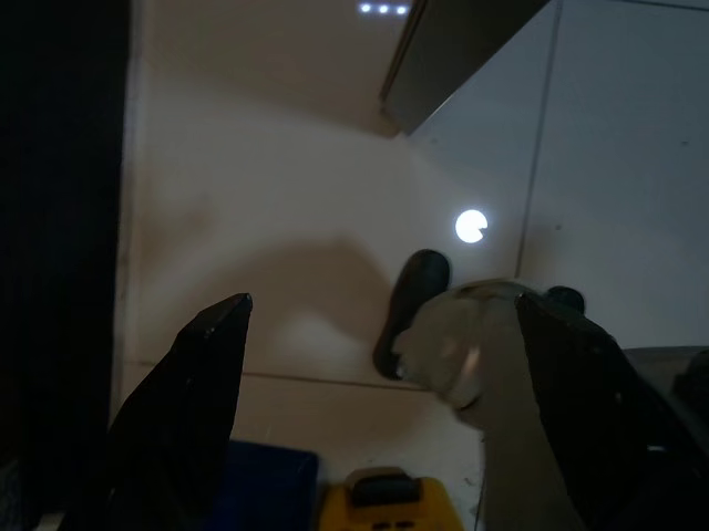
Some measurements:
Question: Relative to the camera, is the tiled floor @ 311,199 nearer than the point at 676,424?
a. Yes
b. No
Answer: b

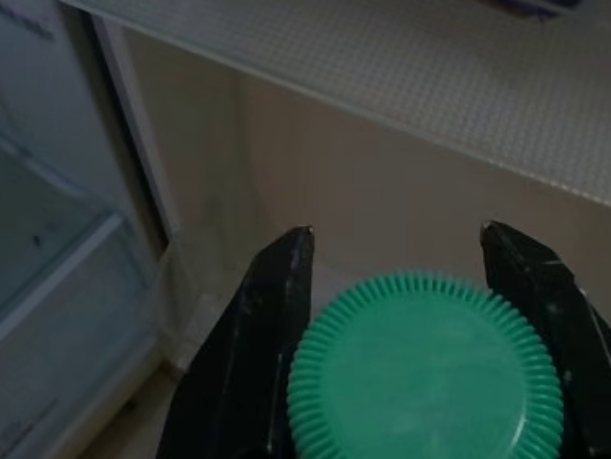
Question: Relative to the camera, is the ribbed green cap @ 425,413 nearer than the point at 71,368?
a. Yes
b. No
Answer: a

